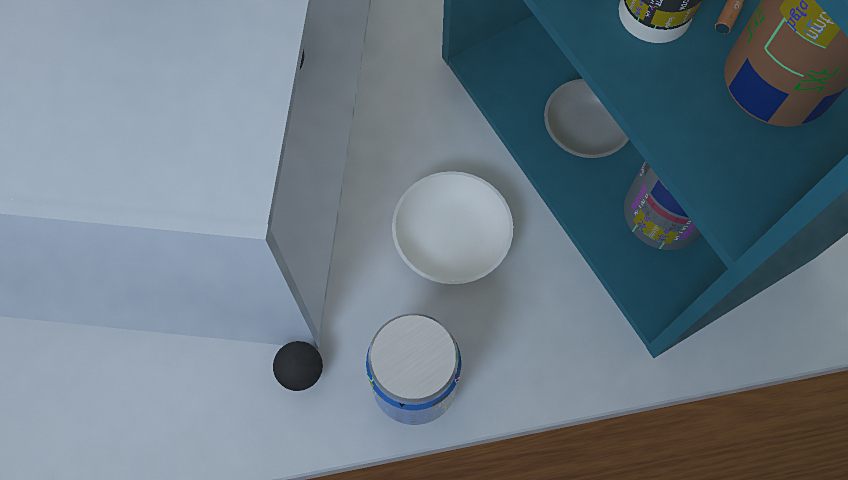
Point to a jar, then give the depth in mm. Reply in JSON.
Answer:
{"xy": [413, 368], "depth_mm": 600}

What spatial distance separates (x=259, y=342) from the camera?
0.70 meters

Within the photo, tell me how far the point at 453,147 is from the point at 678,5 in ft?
0.94

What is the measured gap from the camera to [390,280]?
725mm

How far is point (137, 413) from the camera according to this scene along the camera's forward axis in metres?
0.68

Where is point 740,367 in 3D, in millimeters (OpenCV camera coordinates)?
(262, 106, 698)

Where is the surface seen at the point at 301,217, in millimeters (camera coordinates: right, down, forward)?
(-107, -20, 735)

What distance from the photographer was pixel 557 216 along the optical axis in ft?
2.42

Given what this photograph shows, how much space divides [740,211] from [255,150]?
0.29m

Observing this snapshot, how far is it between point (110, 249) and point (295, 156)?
0.27 m

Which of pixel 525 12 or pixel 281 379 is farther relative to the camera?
pixel 525 12

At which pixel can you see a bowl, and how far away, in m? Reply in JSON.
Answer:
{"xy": [582, 122], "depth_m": 0.763}

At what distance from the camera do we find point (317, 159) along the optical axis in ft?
2.48

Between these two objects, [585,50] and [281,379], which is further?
[281,379]

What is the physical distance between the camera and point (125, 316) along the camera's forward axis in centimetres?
66.7

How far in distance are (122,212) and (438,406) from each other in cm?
27.4

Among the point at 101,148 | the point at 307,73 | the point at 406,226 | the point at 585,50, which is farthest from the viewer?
the point at 307,73

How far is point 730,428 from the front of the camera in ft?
4.25

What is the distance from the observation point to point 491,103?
774 mm
